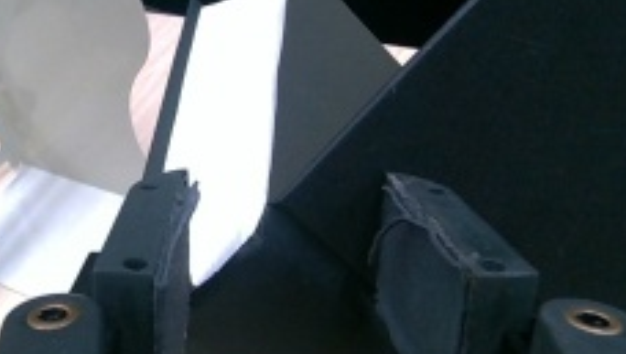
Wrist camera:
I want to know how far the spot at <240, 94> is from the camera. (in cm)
14.9 cm

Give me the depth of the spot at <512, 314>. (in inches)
2.9 in

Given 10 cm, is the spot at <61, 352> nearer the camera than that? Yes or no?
Yes

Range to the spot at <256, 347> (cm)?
11.1 cm

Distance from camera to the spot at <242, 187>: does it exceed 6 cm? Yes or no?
Yes

